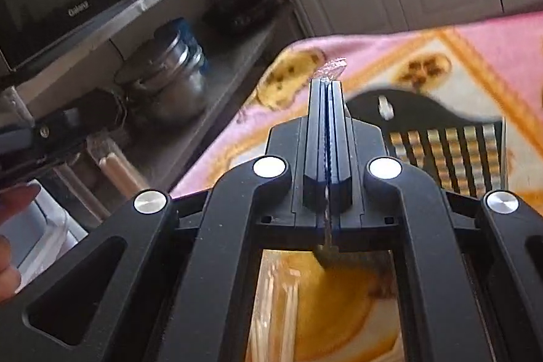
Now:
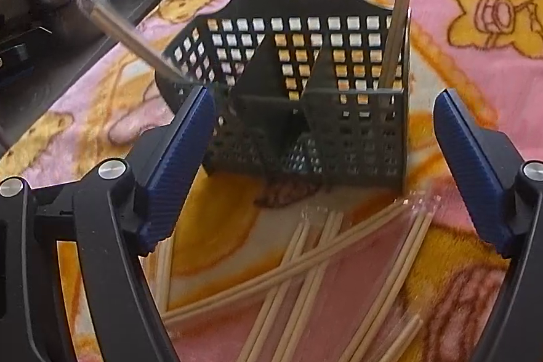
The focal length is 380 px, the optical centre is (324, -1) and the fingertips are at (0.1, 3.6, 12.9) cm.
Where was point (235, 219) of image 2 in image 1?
[351, 310]
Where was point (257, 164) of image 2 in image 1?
[368, 260]
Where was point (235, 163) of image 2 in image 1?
[348, 259]
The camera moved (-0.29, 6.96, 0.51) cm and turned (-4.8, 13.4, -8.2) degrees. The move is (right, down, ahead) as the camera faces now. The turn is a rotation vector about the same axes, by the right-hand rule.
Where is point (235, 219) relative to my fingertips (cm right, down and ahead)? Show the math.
Same point in image 1: (351, 310)
Lens distortion: too large to triangulate
Estimated depth ≈ 25.1 cm
Right of the camera ≈ -6.8 cm
Down from the camera ≈ 17.0 cm
From the fingertips = (right, down, depth) - fingertips = (-6.8, 17.0, 25.1) - (0.1, 3.6, 12.9) = (-6.9, 13.4, 12.2) cm
Would the fingertips close on that exact spot? no
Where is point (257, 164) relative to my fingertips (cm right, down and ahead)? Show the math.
Same point in image 1: (368, 260)
Lens distortion: too large to triangulate
Estimated depth ≈ 27.9 cm
Right of the camera ≈ -5.3 cm
Down from the camera ≈ 13.2 cm
From the fingertips = (right, down, depth) - fingertips = (-5.3, 13.2, 27.9) - (0.1, 3.6, 12.9) = (-5.4, 9.6, 15.0) cm
Would the fingertips close on that exact spot? no
